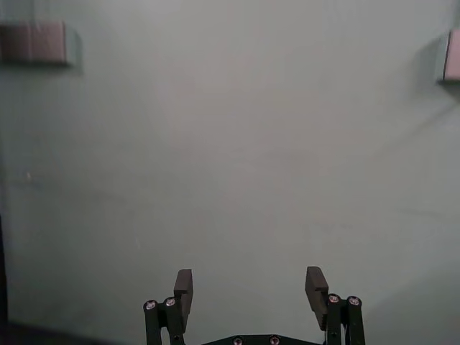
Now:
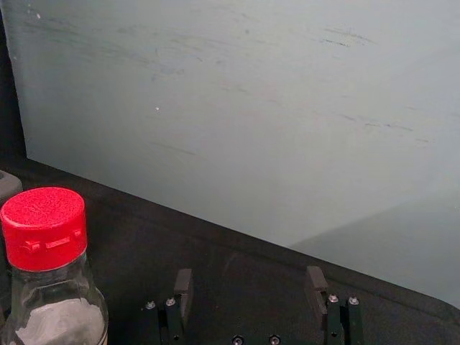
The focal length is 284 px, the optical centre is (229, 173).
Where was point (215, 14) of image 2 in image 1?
[179, 156]
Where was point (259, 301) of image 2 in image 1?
out of view
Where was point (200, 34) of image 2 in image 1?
[169, 173]
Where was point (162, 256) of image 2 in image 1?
out of view
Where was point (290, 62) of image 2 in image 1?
[247, 185]
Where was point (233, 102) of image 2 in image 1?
[205, 225]
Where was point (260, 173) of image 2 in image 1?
[242, 287]
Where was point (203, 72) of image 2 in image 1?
[174, 203]
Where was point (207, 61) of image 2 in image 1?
[177, 193]
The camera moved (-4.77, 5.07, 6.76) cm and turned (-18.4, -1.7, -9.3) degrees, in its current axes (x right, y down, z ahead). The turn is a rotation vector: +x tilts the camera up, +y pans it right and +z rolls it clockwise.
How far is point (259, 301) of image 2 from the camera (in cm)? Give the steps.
Match in image 1: out of view, so can't triangulate
Estimated depth ≈ 30.5 cm
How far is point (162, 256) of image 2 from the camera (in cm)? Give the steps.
Match in image 1: out of view, so can't triangulate
Estimated depth ≈ 33.3 cm
